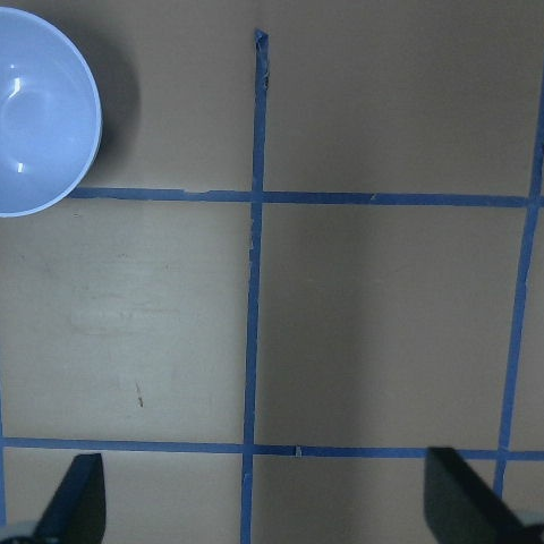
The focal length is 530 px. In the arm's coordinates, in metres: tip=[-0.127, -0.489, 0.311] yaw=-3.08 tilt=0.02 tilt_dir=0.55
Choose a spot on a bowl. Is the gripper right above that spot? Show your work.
Bowl: pixel (1, 119)
Where the gripper would land: (241, 294)
Offset right in the picture ≈ -0.201 m
Offset up in the picture ≈ 0.158 m
Picture right, in the arm's axes = (cos(yaw), sin(yaw)) = (cos(-3.08), sin(-3.08)) = (-0.998, -0.062)
Picture up, in the arm's axes = (-sin(yaw), cos(yaw)) = (0.062, -0.998)
Move = offset right × picture right + offset up × picture up = -0.201 × (-0.998, -0.062) + 0.158 × (0.062, -0.998) = (0.210, -0.145) m
Target = tip + move = (-0.127, -0.489) + (0.210, -0.145) = (0.083, -0.634) m
Distance to move = √(0.210² + (-0.145)²) = 0.255 m
Lined up (within 0.02 m)? 0.255 ≥ 0.02, so no
